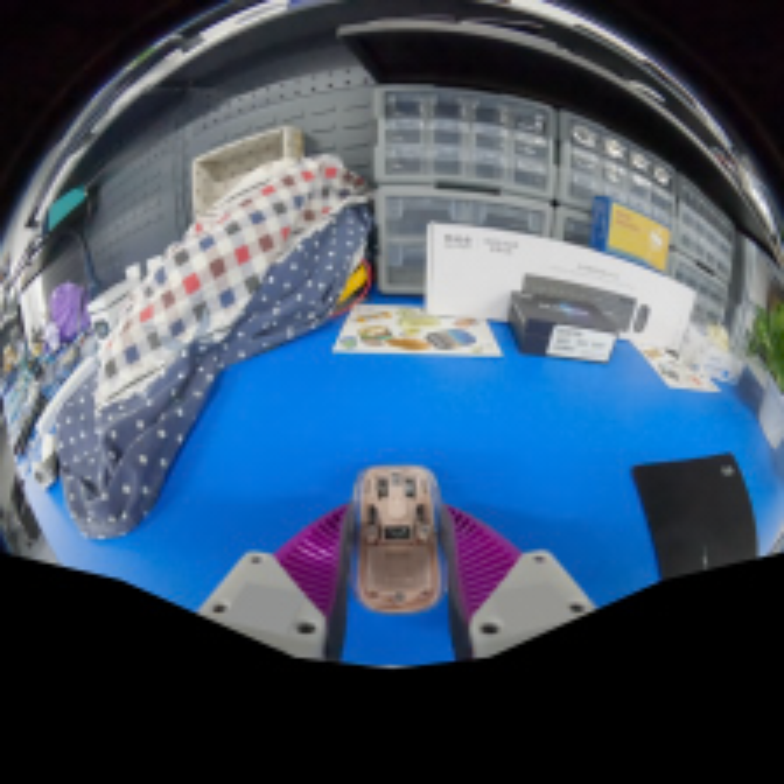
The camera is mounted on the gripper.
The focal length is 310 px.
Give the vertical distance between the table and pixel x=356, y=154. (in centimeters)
28.2

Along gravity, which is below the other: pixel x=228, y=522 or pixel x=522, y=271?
pixel x=228, y=522

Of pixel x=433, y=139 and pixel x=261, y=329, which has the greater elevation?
pixel x=433, y=139

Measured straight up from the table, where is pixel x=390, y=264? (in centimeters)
6.7

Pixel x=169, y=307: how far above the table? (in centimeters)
10.5

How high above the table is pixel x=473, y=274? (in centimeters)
7.6

